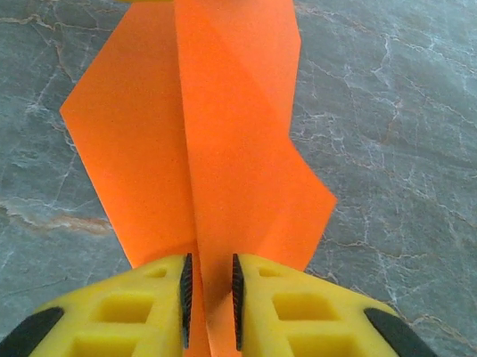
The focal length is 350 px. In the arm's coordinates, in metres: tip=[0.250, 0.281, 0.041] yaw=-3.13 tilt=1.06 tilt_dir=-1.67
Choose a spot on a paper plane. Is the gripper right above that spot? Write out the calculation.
Paper plane: at (227, 133)
Going straight down, the gripper lands at: (212, 274)
Error right in the picture ≈ 0.000 m
Error up in the picture ≈ 0.033 m
Picture right, in the arm's axes = (cos(yaw), sin(yaw)) = (cos(-3.13), sin(-3.13)) = (-1.000, -0.012)
Picture up, in the arm's axes = (-sin(yaw), cos(yaw)) = (0.012, -1.000)
Move = error right × picture right + error up × picture up = 0.000 × (-1.000, -0.012) + 0.033 × (0.012, -1.000) = (0.000, -0.033) m
New position = tip + move = (0.250, 0.281) + (0.000, -0.033) = (0.250, 0.248) m
Distance to move = √(0.000² + (-0.033)²) = 0.033 m
Lined up (within 0.02 m)? 0.033 ≥ 0.02, so no
